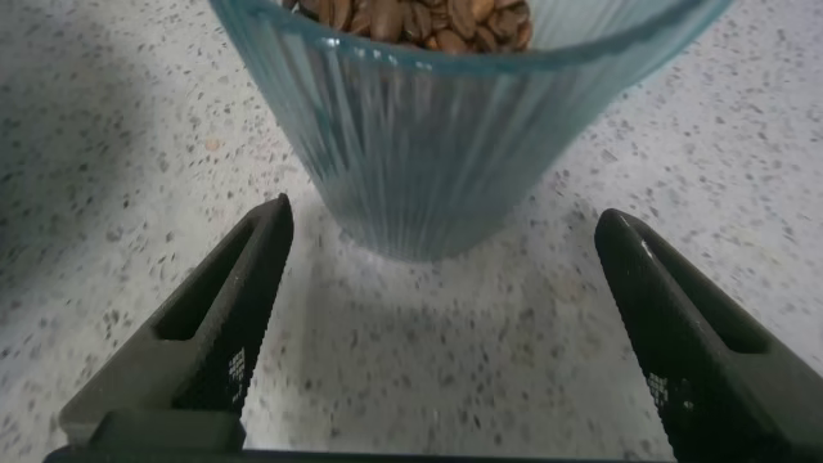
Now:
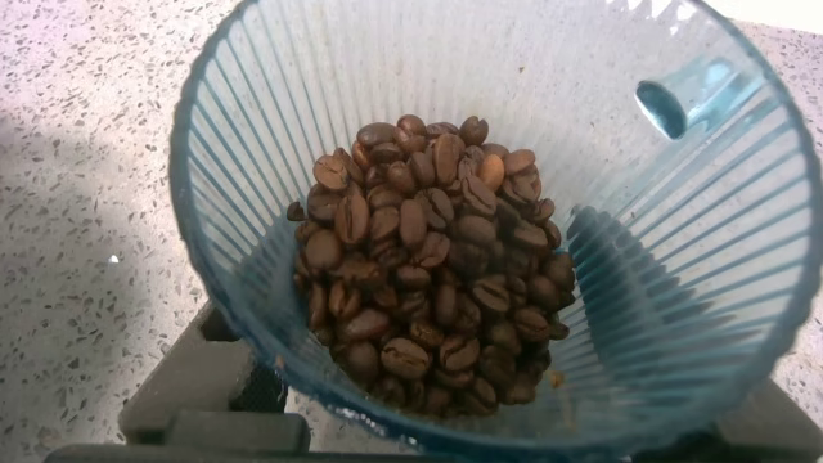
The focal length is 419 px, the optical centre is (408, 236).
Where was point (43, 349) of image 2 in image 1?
[57, 152]
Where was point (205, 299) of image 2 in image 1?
[202, 127]
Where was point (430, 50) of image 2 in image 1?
out of view
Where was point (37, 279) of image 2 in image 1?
[53, 93]
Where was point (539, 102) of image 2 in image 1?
out of view
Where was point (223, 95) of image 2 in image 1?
out of view
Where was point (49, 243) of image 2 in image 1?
[64, 63]
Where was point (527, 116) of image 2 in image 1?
out of view
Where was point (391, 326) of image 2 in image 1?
moved
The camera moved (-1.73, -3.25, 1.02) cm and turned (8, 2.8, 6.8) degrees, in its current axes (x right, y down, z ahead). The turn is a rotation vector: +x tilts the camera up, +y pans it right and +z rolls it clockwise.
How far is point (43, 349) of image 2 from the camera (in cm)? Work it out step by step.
In image 1: (57, 152)
Lens distortion: small
Without the rotation = (57, 152) rotated by (-8, -2.8, -6.8) degrees = (21, 254)
Parallax in y = 254 - 349 = -95 px
Pixels from centre = 254 - 236 = 18 px
Depth = (focal length × move down - pixels from centre × move ahead) / parallax = (419 × (-3.25) - 18 × 1.02) / (-95) = (-1361.75 - 18.36) / (-95) = -1380.11 / (-95) = 14.5 cm
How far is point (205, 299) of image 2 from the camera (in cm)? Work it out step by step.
In image 1: (202, 127)
Lens distortion: small
Without the rotation = (202, 127) rotated by (-8, -2.8, -6.8) degrees = (173, 212)
Parallax in y = 212 - 299 = -87 px
Pixels from centre = 212 - 236 = -24 px
Depth = (focal length × move down - pixels from centre × move ahead) / parallax = (419 × (-3.25) - (-24) × 1.02) / (-87) = (-1361.75 - (-24.48)) / (-87) = -1337.27 / (-87) = 15.4 cm
